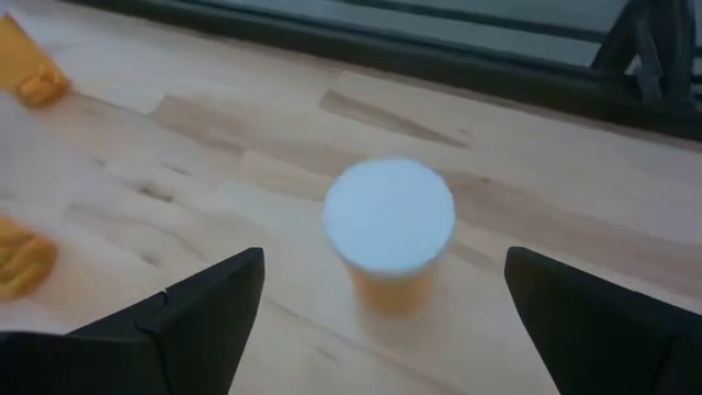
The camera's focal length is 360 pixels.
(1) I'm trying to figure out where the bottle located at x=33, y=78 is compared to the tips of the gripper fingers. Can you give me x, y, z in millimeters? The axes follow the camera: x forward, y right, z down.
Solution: (154, -249, -109)
